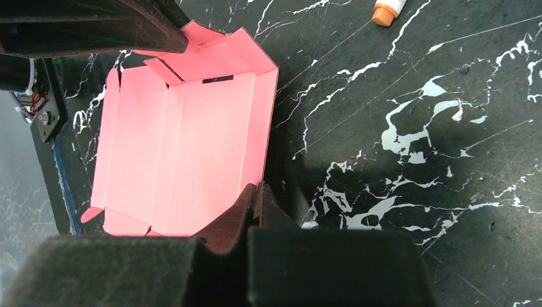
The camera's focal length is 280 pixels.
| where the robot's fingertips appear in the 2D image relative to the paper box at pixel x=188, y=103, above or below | Below |
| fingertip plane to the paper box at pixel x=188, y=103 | 8.1 centimeters |
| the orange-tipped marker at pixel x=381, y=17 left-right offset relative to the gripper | Right by 6.3 centimeters |
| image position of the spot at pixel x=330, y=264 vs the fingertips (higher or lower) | Lower |
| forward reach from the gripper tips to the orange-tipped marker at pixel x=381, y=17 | 5.7 centimeters |
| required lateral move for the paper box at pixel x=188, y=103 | Left |
